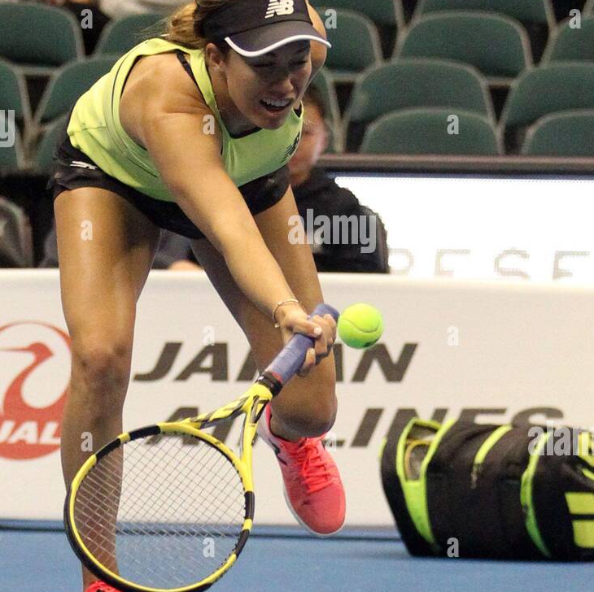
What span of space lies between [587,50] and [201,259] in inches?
221

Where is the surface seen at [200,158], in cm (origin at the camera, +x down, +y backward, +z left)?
(-30, -439, 21)

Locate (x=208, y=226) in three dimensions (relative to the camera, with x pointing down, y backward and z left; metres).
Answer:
(-0.15, -4.33, 0.19)

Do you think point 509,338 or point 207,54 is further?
point 509,338

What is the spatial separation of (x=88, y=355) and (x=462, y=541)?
2.80 m

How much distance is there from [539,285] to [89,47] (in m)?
4.34

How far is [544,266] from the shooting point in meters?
8.55

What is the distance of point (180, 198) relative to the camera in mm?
4393

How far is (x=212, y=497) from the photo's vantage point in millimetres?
6370

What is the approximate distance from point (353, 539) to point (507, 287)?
115cm

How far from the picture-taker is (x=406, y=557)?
7132 millimetres

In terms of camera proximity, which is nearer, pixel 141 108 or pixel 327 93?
pixel 141 108

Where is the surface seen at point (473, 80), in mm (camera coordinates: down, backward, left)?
(-1074, -9902, -880)

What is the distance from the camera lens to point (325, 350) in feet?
13.7

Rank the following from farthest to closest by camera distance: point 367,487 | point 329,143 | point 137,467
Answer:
point 329,143
point 367,487
point 137,467

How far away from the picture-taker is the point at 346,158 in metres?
8.70

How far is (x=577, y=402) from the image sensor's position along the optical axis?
25.0ft

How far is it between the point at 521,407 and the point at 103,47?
368cm

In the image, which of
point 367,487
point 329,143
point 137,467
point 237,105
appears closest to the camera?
point 237,105

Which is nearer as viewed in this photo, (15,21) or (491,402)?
(491,402)

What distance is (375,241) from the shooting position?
7.88 m

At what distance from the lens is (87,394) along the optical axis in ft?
15.1

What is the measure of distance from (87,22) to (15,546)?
4441mm
